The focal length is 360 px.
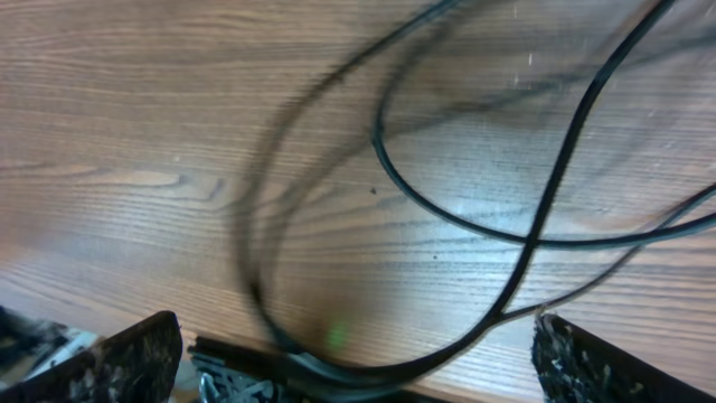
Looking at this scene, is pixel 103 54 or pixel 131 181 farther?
pixel 131 181

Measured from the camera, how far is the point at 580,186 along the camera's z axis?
19.1 cm

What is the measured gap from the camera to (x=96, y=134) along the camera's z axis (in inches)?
11.84

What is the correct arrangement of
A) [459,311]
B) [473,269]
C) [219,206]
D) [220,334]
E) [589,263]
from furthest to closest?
[220,334] > [219,206] > [459,311] > [473,269] > [589,263]

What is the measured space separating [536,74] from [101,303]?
1.736 feet

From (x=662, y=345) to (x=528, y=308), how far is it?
7.9cm

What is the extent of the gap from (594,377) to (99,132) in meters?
0.359

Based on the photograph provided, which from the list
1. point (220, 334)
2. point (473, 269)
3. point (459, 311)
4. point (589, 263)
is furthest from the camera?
point (220, 334)

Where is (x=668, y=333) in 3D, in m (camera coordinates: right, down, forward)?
(0.186, 0.078, 0.216)

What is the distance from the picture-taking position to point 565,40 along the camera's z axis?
16.3 centimetres

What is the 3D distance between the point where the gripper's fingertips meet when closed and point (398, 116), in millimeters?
140

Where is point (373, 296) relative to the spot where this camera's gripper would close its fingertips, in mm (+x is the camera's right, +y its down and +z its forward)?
(12, 39, 188)

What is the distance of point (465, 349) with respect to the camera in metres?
0.278

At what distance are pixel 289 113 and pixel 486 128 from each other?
0.118 m

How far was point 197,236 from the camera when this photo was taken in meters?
0.321

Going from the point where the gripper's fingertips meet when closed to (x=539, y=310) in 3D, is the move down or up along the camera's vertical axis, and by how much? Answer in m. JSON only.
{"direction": "down", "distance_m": 0.037}

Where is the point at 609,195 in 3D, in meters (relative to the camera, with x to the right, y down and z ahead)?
(0.131, -0.004, 0.189)

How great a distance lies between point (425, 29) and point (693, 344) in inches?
9.45

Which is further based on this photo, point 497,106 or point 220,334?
point 220,334

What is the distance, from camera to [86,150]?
0.315 metres

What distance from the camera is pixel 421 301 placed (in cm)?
27.0

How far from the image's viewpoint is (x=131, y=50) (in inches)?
9.69

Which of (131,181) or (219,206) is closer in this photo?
(219,206)

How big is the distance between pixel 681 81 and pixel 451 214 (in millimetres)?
123

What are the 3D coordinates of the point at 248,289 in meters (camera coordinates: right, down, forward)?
(-0.101, 0.079, 0.332)

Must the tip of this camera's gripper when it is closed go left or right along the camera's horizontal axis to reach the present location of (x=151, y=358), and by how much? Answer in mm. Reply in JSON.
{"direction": "left", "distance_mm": 47}

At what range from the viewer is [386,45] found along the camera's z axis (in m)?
0.189
